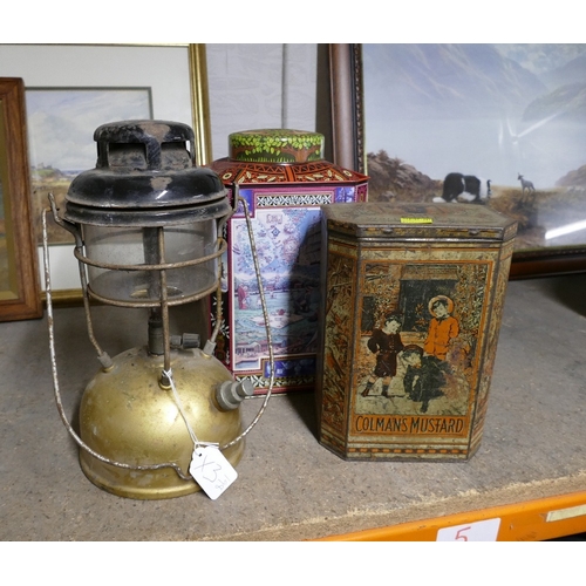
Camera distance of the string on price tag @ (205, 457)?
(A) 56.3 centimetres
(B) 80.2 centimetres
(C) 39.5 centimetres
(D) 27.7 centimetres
B

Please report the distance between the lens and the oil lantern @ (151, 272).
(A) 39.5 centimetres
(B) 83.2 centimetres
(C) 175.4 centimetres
B

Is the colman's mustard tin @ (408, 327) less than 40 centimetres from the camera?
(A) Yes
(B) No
B

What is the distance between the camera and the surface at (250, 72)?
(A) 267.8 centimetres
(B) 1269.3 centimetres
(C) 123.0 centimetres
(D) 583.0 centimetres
C

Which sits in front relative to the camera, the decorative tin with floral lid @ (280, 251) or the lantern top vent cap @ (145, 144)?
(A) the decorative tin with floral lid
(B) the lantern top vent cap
B

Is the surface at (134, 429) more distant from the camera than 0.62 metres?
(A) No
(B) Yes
B

